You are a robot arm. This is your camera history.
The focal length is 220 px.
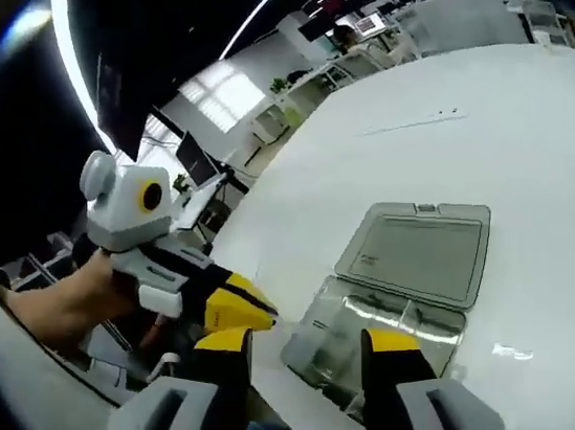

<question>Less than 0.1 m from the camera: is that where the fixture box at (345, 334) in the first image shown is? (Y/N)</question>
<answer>N</answer>
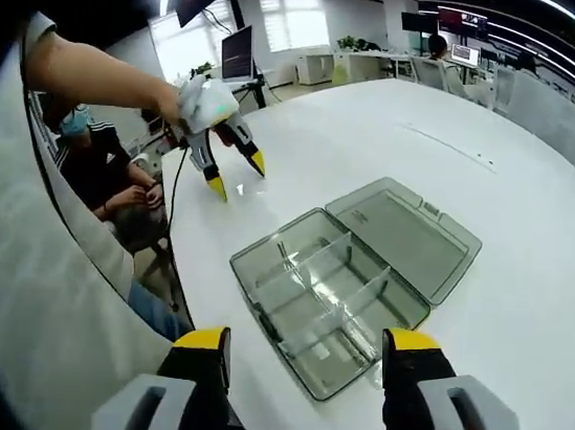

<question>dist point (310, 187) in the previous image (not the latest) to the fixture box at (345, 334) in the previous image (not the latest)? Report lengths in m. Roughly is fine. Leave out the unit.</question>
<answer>0.36</answer>
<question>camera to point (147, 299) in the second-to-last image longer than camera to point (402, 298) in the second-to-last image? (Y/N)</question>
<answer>N</answer>
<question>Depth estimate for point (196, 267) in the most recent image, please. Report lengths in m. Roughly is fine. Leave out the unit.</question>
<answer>0.28</answer>
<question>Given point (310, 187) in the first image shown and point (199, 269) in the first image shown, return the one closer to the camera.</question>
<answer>point (199, 269) in the first image shown</answer>
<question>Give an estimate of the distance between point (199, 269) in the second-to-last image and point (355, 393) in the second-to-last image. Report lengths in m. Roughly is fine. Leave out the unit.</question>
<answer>0.20</answer>
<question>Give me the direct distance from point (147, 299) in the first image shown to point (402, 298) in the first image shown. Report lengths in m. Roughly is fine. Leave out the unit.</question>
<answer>0.21</answer>
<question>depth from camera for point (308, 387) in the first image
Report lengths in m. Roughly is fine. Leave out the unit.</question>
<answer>0.20</answer>
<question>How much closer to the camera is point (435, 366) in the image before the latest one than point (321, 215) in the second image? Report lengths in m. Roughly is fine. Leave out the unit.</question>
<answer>0.12</answer>
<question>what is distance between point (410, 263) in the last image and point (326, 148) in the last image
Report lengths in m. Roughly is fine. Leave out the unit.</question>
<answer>0.31</answer>
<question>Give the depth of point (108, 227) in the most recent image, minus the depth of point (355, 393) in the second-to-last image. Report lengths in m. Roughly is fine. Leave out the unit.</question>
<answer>0.47</answer>
